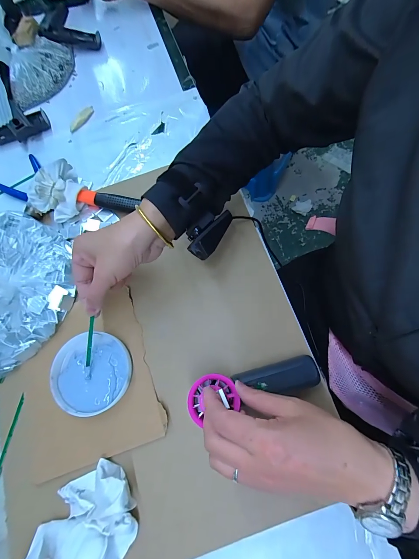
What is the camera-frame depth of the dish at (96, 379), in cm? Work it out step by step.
Edges: (87, 332), (87, 417)
True size across the line of sight ≈ 11.2 cm
Size in the image = 417 - 332 = 85 px
Focal length ≈ 260 px
Distance = focal length × true size / size in the image = 260 × 11.2 / 85 = 34.3 cm
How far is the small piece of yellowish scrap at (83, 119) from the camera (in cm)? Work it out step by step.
Edges: (92, 106), (71, 133)
True size across the line of sight ≈ 6.2 cm
Size in the image = √((92 - 71)² + (133 - 106)²) = 34 px
Distance = focal length × true size / size in the image = 260 × 6.2 / 34 = 47.4 cm
